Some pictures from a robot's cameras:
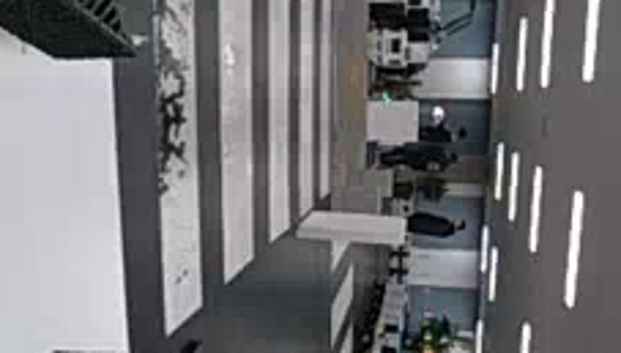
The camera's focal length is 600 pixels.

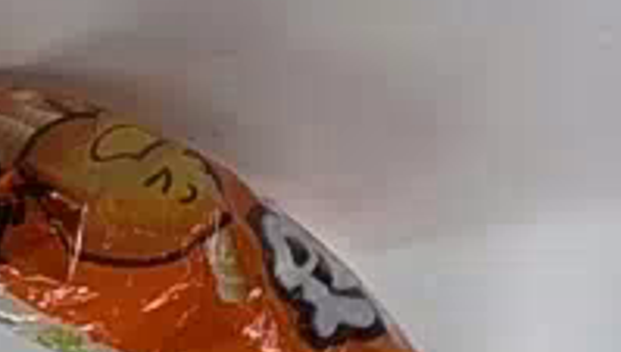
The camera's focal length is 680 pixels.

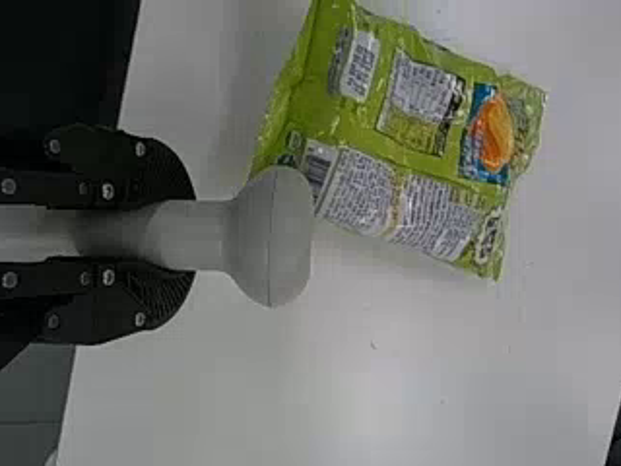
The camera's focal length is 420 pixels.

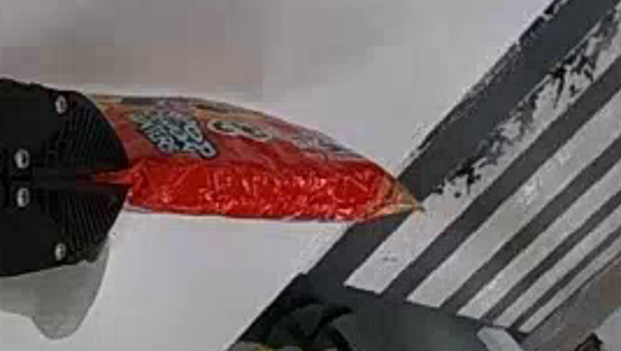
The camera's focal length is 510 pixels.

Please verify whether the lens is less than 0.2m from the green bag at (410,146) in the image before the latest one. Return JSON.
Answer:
{"answer": false}
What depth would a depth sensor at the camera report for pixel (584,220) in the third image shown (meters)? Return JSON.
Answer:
{"answer_m": 0.44}
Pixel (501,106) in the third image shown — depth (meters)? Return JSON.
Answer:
{"answer_m": 0.31}
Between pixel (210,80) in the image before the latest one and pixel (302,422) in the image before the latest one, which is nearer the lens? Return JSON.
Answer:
{"answer": "pixel (210,80) in the image before the latest one"}
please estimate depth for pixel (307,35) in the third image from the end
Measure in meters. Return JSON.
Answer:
{"answer_m": 0.27}
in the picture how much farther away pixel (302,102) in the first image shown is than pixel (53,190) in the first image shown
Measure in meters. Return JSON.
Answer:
{"answer_m": 4.47}
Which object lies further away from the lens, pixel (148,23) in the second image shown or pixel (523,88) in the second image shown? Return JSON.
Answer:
{"answer": "pixel (523,88) in the second image shown"}
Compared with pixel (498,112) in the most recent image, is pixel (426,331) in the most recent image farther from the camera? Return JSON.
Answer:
{"answer": true}
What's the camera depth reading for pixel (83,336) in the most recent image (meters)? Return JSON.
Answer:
{"answer_m": 0.50}
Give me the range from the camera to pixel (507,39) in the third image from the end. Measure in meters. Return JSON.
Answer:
{"answer_m": 0.27}
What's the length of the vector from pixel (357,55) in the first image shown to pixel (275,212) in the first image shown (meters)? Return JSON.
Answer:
{"answer_m": 3.71}
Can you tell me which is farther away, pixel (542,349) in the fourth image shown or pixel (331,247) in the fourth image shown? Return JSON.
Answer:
{"answer": "pixel (542,349) in the fourth image shown"}
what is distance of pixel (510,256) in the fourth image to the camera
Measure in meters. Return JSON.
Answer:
{"answer_m": 3.61}
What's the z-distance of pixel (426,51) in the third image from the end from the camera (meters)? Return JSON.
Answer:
{"answer_m": 0.27}
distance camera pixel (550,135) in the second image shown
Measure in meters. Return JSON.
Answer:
{"answer_m": 0.32}
